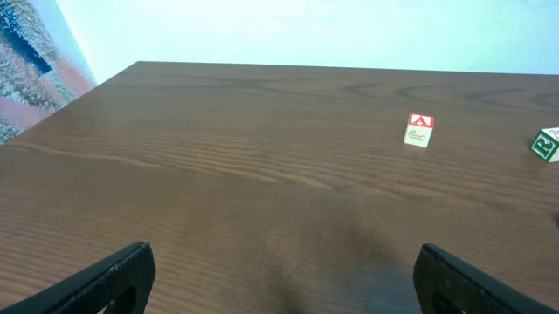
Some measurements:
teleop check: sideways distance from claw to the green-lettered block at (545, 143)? Right 31.3 centimeters
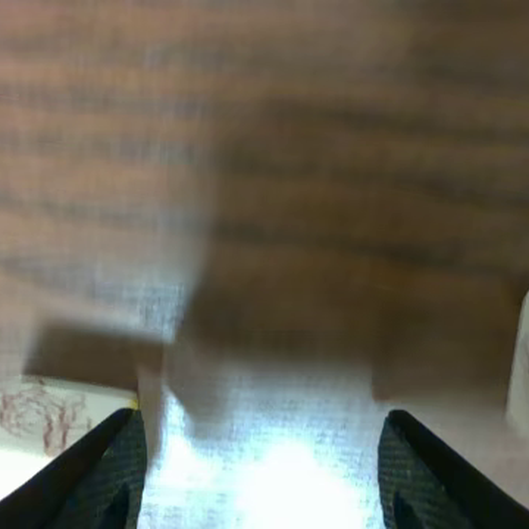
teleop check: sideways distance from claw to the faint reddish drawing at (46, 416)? Left 4.4 centimeters
